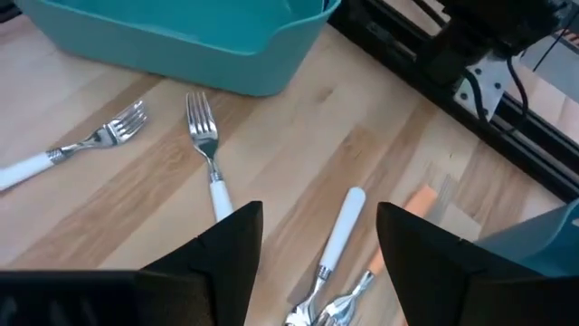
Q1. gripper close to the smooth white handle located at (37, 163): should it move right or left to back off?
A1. Right

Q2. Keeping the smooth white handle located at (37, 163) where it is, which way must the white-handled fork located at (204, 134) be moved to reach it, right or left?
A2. Left

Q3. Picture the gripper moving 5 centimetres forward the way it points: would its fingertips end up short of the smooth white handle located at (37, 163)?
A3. Yep

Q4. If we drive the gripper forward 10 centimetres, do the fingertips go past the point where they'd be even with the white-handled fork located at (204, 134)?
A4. Nope

